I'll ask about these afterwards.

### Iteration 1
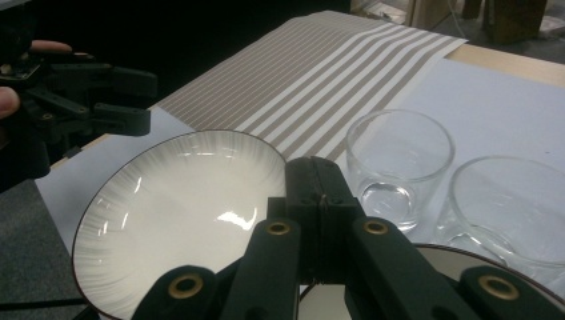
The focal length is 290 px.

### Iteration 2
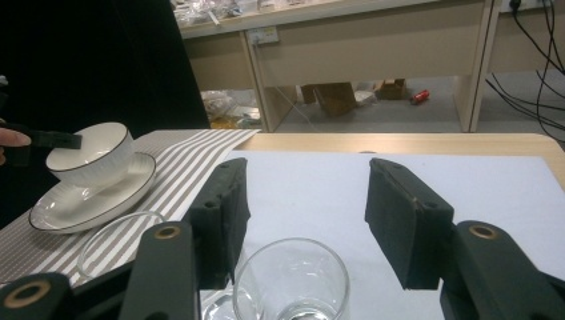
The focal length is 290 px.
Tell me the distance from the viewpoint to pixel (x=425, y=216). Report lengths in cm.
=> 7.0 centimetres
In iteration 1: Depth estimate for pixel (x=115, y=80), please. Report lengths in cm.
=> 28.2 centimetres
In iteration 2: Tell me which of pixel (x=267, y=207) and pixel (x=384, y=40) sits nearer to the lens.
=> pixel (x=267, y=207)
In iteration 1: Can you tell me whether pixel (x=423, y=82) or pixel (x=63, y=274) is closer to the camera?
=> pixel (x=423, y=82)
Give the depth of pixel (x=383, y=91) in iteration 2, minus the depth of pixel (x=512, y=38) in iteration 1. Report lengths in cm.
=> 55.3 centimetres
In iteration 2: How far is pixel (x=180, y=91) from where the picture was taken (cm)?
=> 152.7 centimetres
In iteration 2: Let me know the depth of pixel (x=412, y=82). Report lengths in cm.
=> 227.9 centimetres
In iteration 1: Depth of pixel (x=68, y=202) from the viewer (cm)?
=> 32.9 centimetres
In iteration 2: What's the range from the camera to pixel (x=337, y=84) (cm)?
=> 192.1 centimetres
